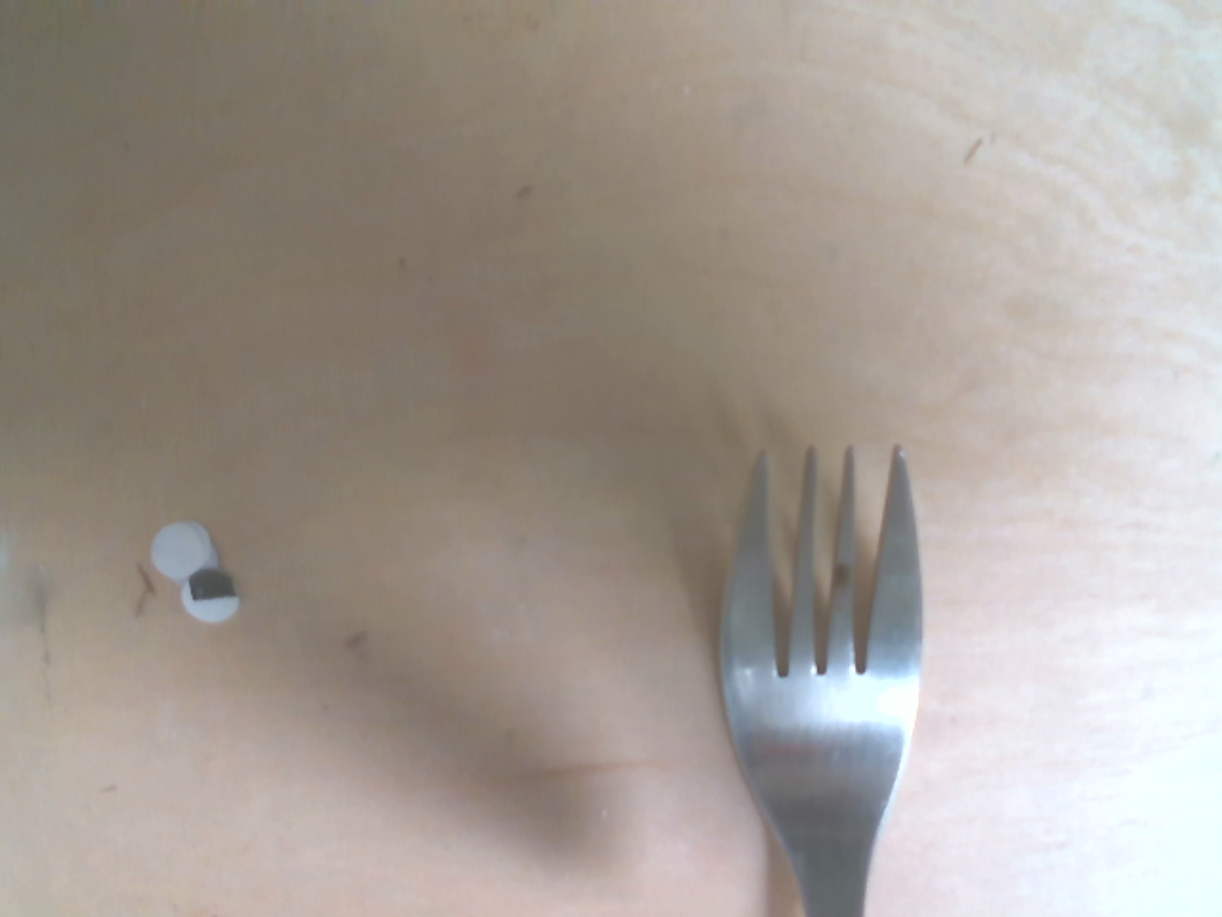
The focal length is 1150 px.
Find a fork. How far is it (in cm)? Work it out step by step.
Location: (821, 730)
Endpoints: (722, 682), (917, 682)
Size in pixels = 917 − 722 = 195 px
Real size ≈ 2.7 cm
Depth = focal length × real size ÷ size in pixels = 1150 × 2.7 ÷ 195 = 15.9 cm
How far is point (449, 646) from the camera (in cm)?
16.8
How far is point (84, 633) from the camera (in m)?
0.170
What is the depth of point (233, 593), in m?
0.168
